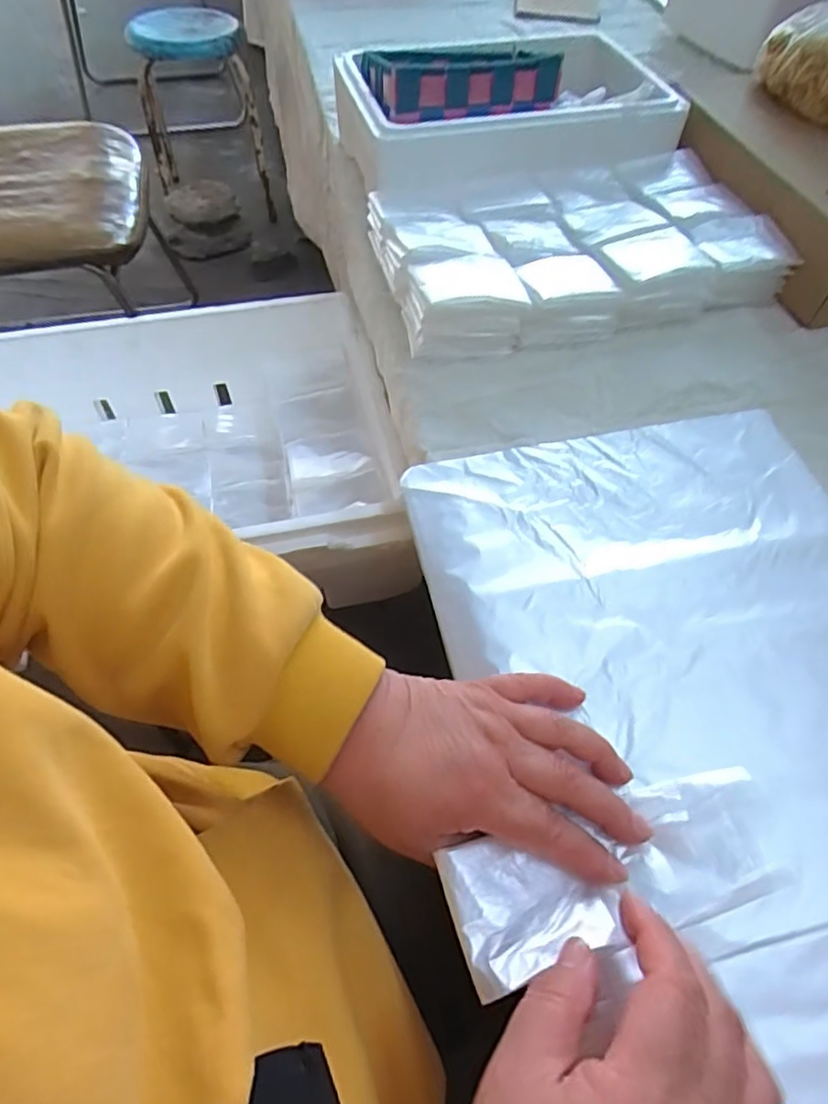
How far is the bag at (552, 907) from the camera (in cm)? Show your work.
Edge pixels: (460, 941), (760, 843)
True span ≈ 15.7 cm
Span in pixels = √((760 − 460)² + (941 − 843)²) = 316 px
Focal length ≈ 620 px
Distance = focal length × true span ÷ span in pixels = 620 × 15.7 ÷ 316 = 30.8 cm
